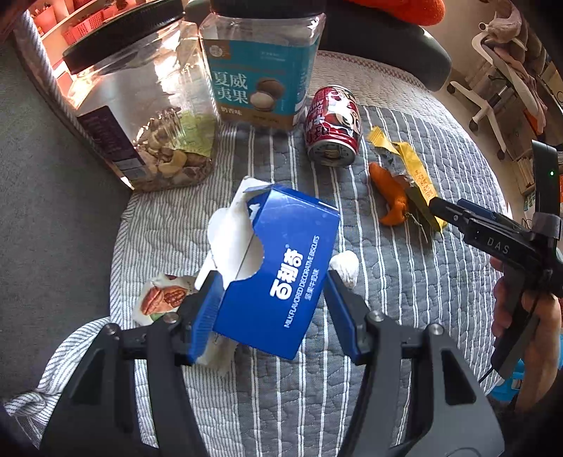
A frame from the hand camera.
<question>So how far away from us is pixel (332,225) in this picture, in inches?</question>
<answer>4.8</answer>
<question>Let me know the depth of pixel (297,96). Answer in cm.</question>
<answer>16.8</answer>
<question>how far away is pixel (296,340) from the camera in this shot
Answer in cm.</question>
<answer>9.6</answer>
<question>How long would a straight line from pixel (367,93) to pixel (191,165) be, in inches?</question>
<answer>10.4</answer>
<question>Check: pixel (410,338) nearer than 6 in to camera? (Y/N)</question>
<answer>Y</answer>
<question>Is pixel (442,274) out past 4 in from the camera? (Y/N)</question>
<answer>Y</answer>
